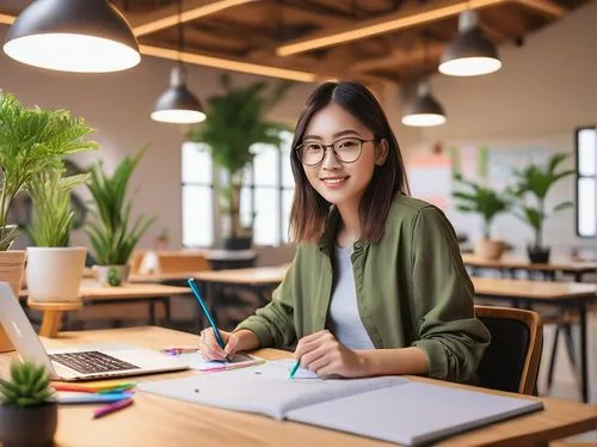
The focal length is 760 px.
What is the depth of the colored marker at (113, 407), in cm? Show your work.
Opposite edges: (92, 416), (133, 400)
Real span parallel to the image plane ~ 7.0 cm
Span in the image = sqrt((133 - 92)**2 + (416 - 400)**2) = 44 px
Distance = focal length * real span / span in the image = 760 * 7.0 / 44 = 120.9 cm
